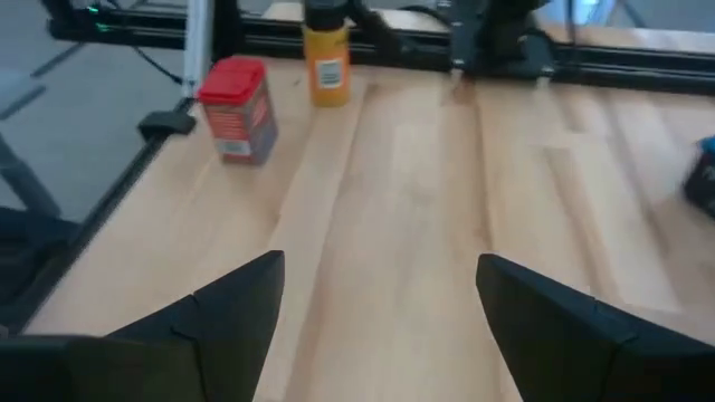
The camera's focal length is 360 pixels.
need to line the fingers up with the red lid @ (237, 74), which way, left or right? Left
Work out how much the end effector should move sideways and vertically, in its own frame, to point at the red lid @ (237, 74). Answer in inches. Left by 4.6 inches; up by 2.0 inches
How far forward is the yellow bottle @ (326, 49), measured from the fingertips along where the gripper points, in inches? 12.3 inches
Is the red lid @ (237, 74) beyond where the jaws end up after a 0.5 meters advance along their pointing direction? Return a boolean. False
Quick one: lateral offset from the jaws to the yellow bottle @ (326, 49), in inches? Left by 1.6 inches
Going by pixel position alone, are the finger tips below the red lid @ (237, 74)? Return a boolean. True
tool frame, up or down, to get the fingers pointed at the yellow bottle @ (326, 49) Up
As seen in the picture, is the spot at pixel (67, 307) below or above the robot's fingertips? Below
